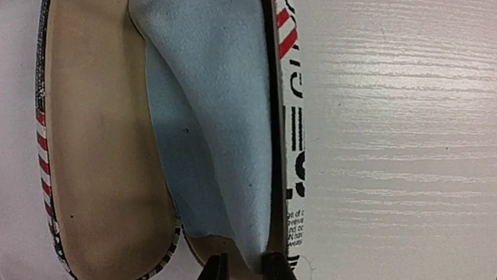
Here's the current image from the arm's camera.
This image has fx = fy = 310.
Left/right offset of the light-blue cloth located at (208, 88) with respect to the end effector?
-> left: 1.2 centimetres
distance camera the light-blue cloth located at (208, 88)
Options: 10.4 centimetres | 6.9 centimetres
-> 10.4 centimetres
